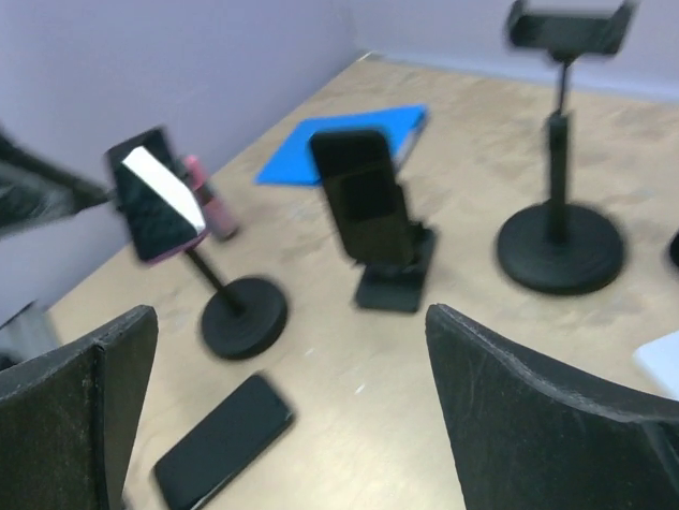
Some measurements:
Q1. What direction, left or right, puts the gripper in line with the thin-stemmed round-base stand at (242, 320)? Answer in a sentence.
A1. The thin-stemmed round-base stand is positioned to the gripper's left.

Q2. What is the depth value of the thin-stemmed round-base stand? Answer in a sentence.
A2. Relative to the camera, the thin-stemmed round-base stand sits at a depth of 52.1 cm.

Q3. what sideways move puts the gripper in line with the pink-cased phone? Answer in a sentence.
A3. Laterally, the pink-cased phone lies away from the gripper tips by 13.2 cm left.

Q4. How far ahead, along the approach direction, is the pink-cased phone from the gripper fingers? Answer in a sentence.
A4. Along where the gripper points, the separation between its tips and the pink-cased phone is 23.8 cm.

